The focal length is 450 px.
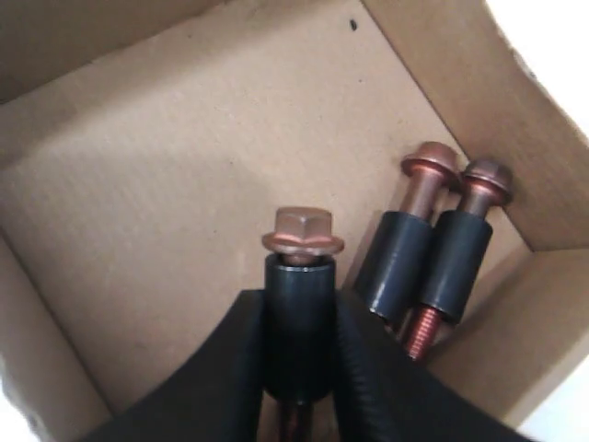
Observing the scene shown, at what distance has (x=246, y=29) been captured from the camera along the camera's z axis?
174 mm

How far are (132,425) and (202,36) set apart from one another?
14.3cm

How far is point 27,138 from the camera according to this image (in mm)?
152

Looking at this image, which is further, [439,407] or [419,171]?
[419,171]

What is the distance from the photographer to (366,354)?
3.32 inches

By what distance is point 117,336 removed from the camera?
0.143 meters

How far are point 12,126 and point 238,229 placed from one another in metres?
0.082

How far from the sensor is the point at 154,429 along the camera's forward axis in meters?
0.061

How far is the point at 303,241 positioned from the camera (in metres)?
0.106

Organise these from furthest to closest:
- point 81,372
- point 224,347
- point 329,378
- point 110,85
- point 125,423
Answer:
point 110,85, point 81,372, point 329,378, point 224,347, point 125,423

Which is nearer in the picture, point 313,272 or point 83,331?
point 313,272

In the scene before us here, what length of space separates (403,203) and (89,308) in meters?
0.109

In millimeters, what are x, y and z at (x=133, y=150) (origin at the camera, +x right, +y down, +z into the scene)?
(-56, -18, 157)

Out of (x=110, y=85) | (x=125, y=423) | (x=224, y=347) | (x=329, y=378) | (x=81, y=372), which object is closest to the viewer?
(x=125, y=423)

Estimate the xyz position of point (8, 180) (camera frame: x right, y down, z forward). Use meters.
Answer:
(-0.093, -0.007, 0.149)

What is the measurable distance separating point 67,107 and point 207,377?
11.9 centimetres

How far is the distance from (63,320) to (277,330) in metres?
0.078

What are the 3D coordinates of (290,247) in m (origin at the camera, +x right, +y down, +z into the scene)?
(-0.001, 0.011, 0.105)

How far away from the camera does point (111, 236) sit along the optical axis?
0.150m

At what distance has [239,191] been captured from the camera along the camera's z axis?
0.161 m

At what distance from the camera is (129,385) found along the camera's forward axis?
0.460 feet

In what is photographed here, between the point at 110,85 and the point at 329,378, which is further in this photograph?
the point at 110,85

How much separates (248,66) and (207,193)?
5.1cm
